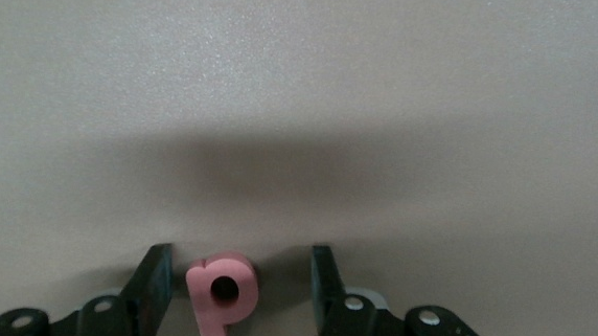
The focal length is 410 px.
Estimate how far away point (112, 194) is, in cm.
15.2
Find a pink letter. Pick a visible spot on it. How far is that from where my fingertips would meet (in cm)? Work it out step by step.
Where the fingertips would meet: pixel (241, 265), depth ≈ 16.4 cm
Pink letter: pixel (223, 286), depth ≈ 15.5 cm
Forward = object depth - fingertip depth = 15.5 - 16.4 = -0.9 cm
Right of the fingertips ≈ -0.6 cm
Down from the fingertips ≈ 0.4 cm
Total distance = √(forward² + right² + down²) = √((-0.9)² + (-0.6)² + 0.4²) = 1.2 cm
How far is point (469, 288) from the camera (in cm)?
15.9
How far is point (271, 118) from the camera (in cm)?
15.6
